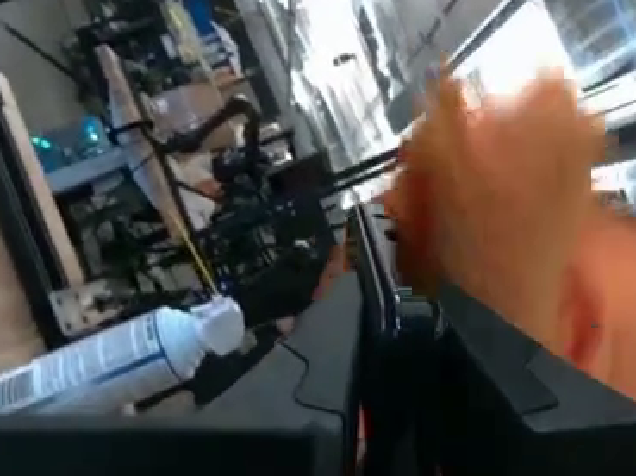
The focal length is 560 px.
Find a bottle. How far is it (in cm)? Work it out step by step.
Pixel: (135, 359)
Edge pixels: (99, 334), (127, 402)
Size in the image = sqrt((127 - 99)**2 + (402 - 334)**2) = 74 px
Physical size ~ 6.2 cm
Distance from the camera = focal length * physical size / size in the image = 560 * 6.2 / 74 = 46.9 cm
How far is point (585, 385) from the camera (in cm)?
6.3
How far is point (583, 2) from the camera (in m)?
2.63
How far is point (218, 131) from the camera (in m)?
2.50
